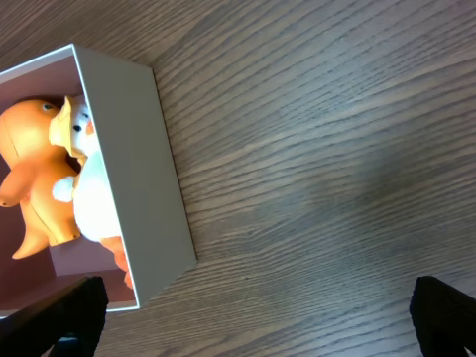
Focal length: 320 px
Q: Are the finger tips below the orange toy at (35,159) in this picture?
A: Yes.
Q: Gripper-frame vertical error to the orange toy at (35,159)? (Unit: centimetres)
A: Down 3.4 centimetres.
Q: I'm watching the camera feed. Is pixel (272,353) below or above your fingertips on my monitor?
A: Below.
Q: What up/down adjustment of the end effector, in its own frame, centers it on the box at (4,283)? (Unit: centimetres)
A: Down 14.8 centimetres.
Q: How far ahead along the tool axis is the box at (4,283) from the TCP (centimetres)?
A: 16.2 centimetres.
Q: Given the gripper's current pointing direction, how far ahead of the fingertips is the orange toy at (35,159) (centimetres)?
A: 19.6 centimetres.
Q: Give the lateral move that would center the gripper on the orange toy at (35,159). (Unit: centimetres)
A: Left 19.9 centimetres.
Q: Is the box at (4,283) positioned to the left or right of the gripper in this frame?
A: Left.
